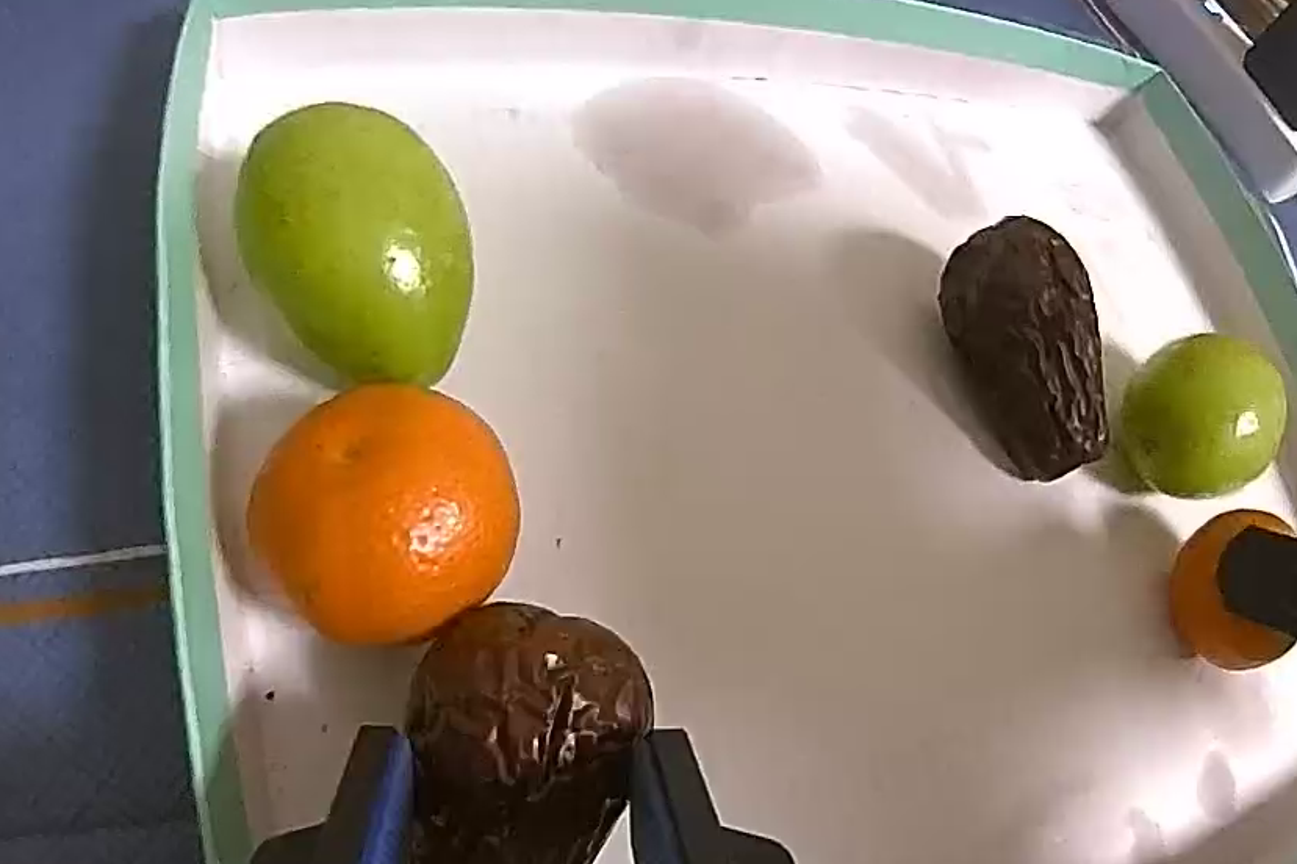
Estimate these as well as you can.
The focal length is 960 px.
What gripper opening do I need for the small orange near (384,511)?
3.7 centimetres.

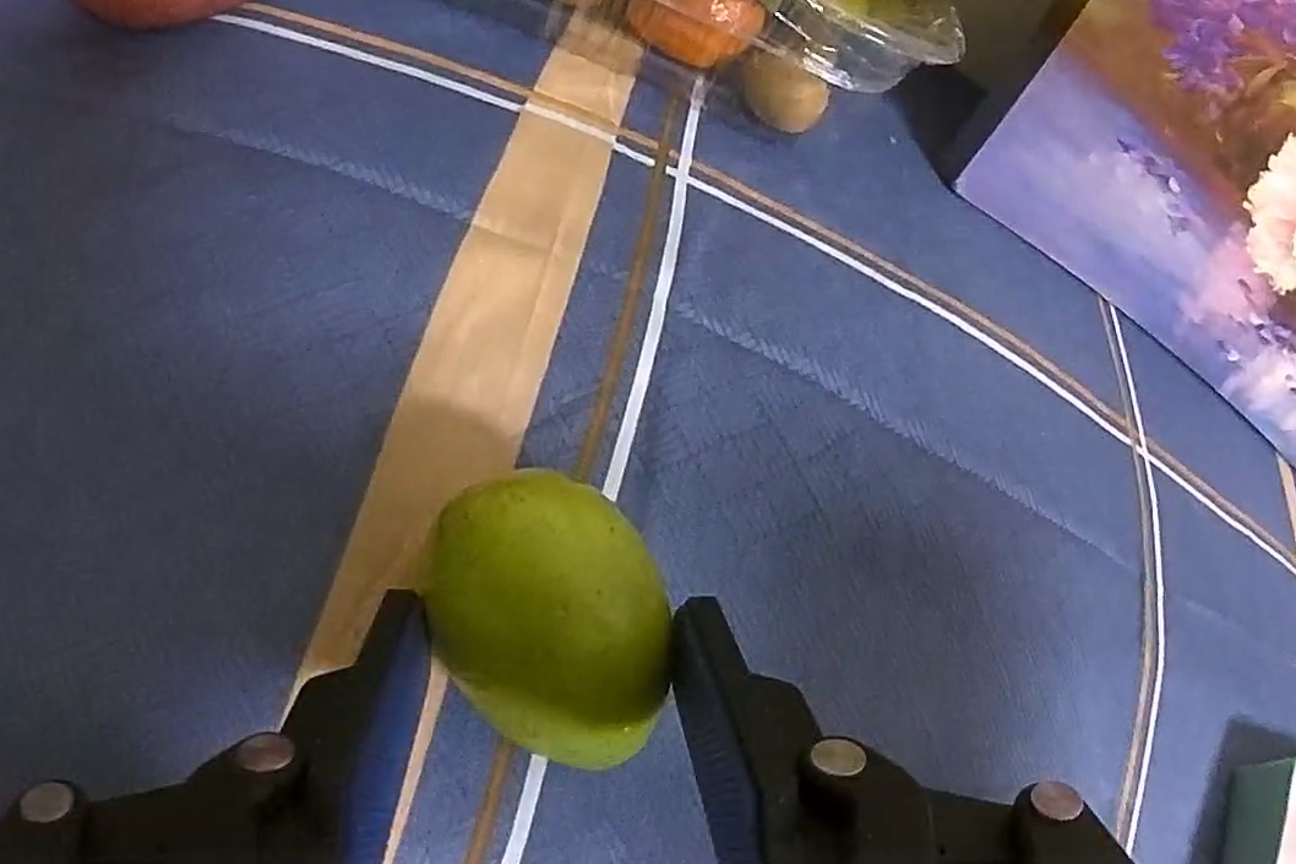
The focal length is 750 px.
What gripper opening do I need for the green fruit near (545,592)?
3.5 centimetres.

